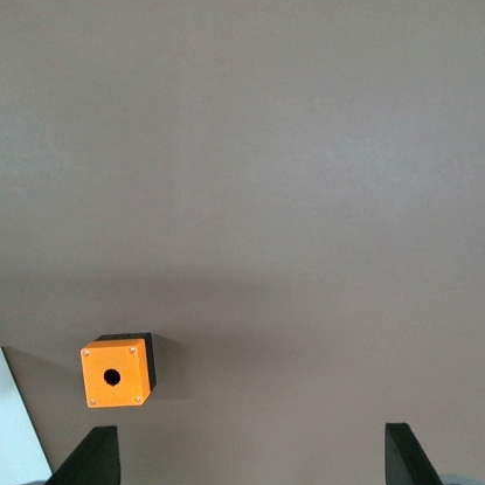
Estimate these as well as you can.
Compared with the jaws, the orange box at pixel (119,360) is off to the left.
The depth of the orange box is 22.2 inches.
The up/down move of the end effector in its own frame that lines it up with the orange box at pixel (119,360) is 4.1 inches down.
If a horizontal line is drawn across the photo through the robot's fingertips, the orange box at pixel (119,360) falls above it.
